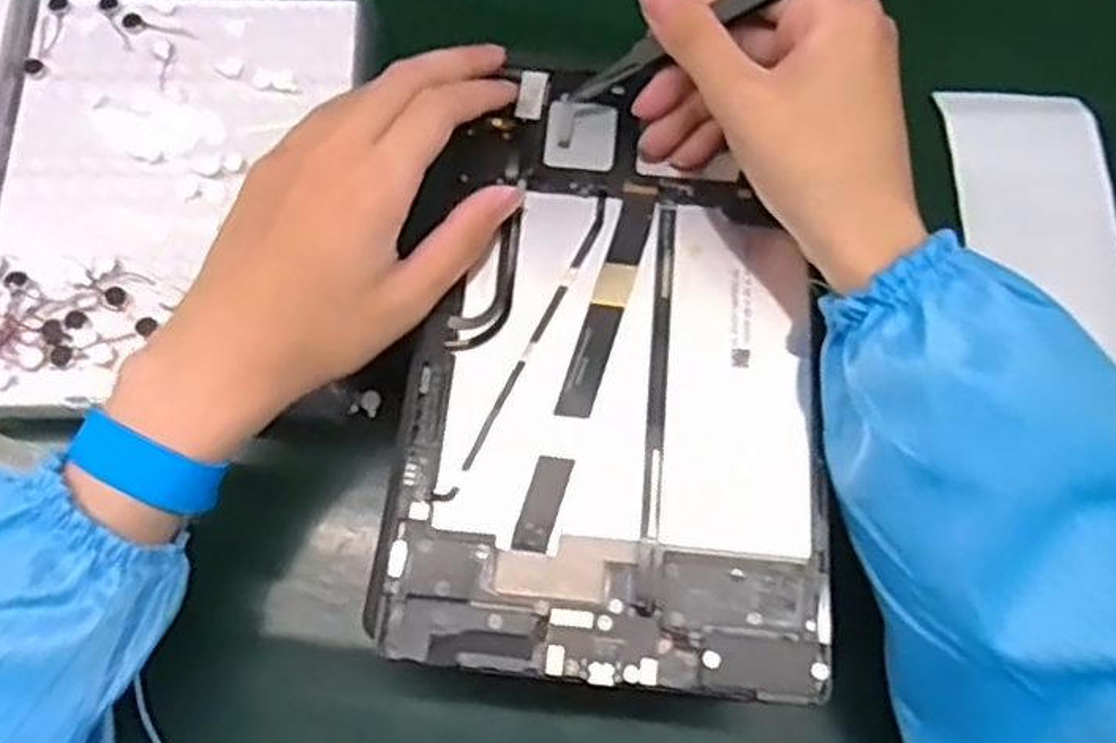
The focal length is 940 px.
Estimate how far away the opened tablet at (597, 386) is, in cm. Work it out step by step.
Endpoints: (577, 70), (577, 682)
Real size ≈ 23.1 cm
Size in pixels = 682 - 70 = 612 px
Distance from the camera = focal length * real size / size in pixels = 940 * 23.1 / 612 = 35.5 cm
